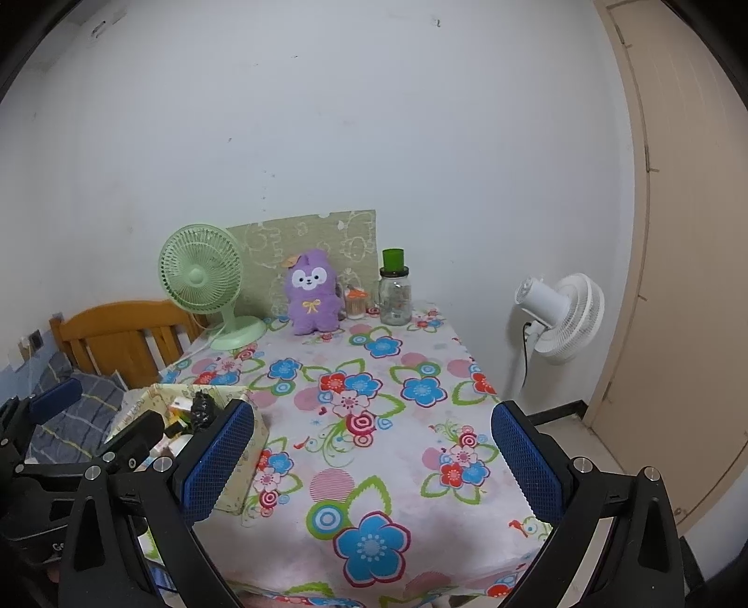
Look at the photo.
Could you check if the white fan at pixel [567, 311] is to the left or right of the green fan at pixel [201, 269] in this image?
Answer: Right
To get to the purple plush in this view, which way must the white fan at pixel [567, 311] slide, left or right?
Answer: Left
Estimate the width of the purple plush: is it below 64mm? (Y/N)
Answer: N
